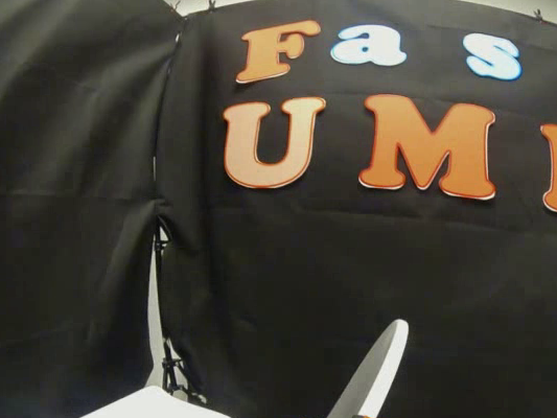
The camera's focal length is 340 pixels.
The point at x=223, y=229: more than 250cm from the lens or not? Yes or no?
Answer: No
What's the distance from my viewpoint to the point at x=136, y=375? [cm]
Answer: 100.9
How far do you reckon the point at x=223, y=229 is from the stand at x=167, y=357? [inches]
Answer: 24.7
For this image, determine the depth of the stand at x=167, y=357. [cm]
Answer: 119.9
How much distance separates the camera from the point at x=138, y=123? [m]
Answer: 1.214
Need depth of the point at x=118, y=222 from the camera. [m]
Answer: 1.082
